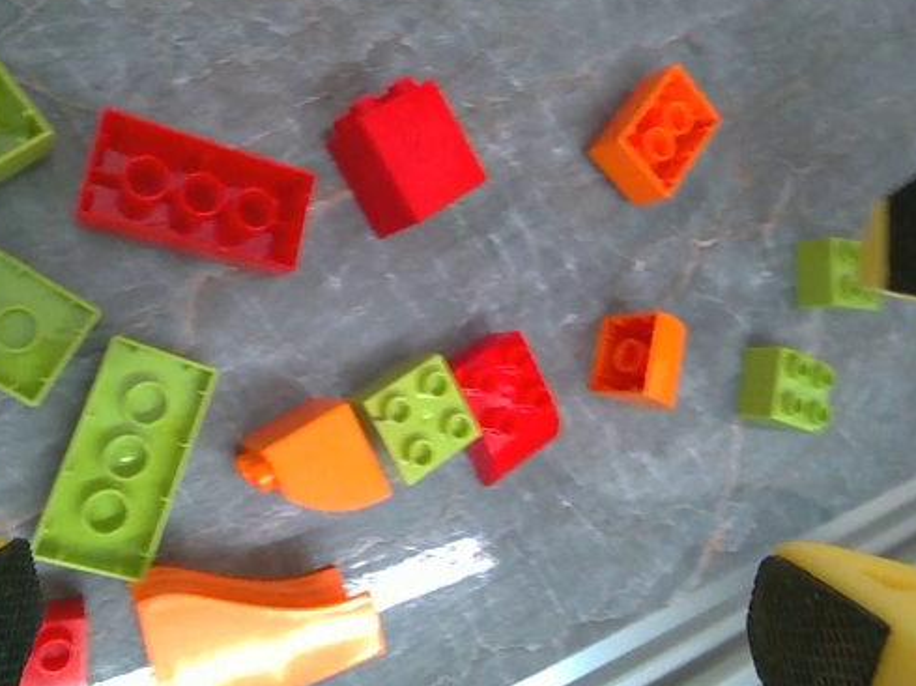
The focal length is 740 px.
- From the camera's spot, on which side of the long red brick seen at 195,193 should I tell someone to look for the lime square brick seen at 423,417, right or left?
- right
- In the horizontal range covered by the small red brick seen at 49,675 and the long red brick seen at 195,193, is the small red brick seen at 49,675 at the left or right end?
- left
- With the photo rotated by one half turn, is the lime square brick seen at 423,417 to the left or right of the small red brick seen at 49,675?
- left
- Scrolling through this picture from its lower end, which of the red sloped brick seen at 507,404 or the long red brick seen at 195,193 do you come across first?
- the red sloped brick
